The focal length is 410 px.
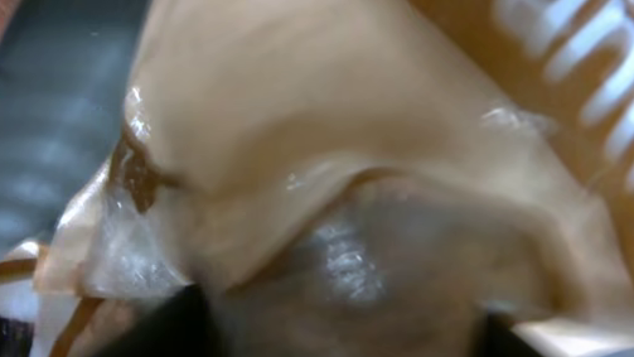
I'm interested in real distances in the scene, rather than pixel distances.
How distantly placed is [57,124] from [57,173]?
15mm

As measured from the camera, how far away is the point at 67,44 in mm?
88

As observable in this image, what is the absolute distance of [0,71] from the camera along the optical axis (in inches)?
3.36

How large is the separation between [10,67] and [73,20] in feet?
0.05

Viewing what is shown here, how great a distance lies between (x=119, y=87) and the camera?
10.0 cm

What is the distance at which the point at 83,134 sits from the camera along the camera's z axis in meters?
0.10

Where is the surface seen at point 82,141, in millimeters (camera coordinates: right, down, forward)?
(-60, -9, 105)

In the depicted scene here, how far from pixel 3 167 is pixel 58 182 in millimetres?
12

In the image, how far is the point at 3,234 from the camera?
0.12 metres

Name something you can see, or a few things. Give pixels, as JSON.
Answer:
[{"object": "glossy tan wrapper", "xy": [339, 191]}]

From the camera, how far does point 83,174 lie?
11.1cm

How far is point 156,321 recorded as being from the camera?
76 mm

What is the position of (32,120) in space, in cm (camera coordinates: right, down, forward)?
(-6.8, -1.4, 9.8)

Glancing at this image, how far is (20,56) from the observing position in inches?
3.36
